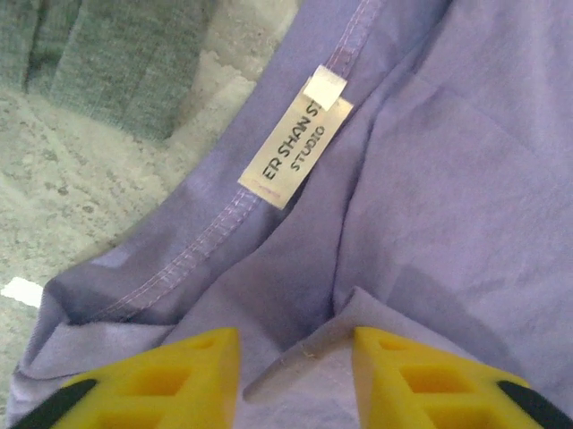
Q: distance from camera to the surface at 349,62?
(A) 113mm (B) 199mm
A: A
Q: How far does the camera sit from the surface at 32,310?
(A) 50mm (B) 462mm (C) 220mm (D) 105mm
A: D
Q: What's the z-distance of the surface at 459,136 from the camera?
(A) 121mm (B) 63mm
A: A
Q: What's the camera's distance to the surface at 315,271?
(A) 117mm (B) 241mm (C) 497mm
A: A
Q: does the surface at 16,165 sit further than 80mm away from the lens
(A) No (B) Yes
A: B
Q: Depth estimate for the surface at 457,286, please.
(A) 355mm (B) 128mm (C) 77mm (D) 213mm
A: B
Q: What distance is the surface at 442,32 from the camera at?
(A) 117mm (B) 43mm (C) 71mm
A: A
